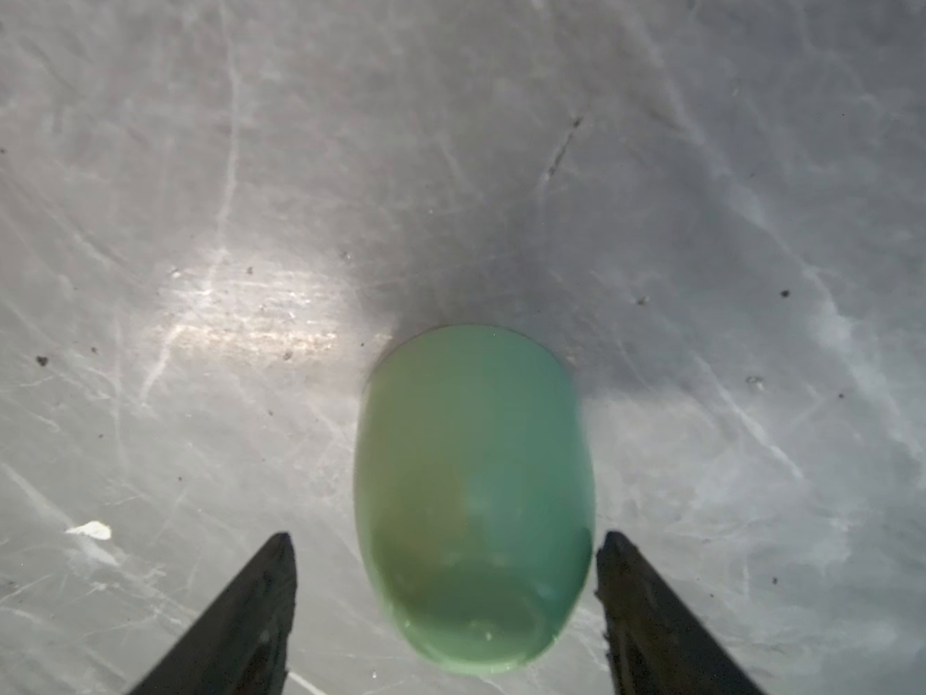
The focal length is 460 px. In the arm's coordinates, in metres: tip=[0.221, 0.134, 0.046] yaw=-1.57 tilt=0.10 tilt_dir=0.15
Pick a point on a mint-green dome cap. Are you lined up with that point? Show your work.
Mint-green dome cap: pixel (475, 499)
Spot straight below the gripper: (449, 559)
Error right in the image ~ 0.005 m
Error up in the image ~ 0.016 m
Image right, in the arm's axes = (cos(yaw), sin(yaw)) = (cos(-1.57), sin(-1.57)) = (0.001, -1.000)
Image up, in the arm's axes = (-sin(yaw), cos(yaw)) = (1.000, 0.001)
Move = error right * image right + error up * image up = 0.005 * (0.001, -1.000) + 0.016 * (1.000, 0.001) = (0.016, -0.005) m
Goal = tip + move = (0.221, 0.134) + (0.016, -0.005) = (0.237, 0.129) m
Length of the move = sqrt(0.016**2 + (-0.005)**2) = 0.017 m
Lined up (within 0.02 m)? 0.017 < 0.02, so yes
